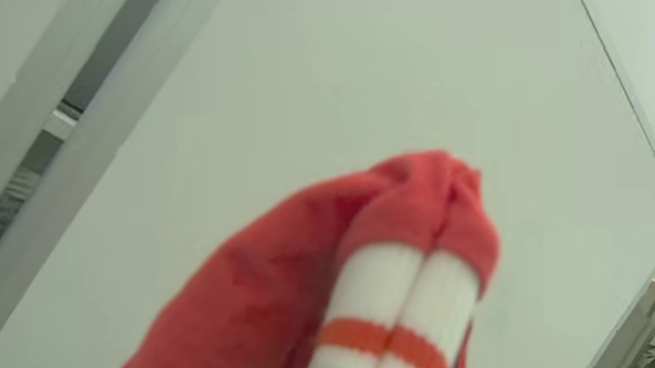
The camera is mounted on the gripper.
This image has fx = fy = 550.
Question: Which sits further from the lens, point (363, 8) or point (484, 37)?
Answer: point (484, 37)

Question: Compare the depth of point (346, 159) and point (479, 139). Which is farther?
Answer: point (479, 139)

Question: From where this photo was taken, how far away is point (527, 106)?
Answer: approx. 0.745 meters

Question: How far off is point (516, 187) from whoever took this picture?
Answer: approx. 0.774 meters

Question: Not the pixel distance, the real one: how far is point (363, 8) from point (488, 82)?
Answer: approx. 0.207 meters

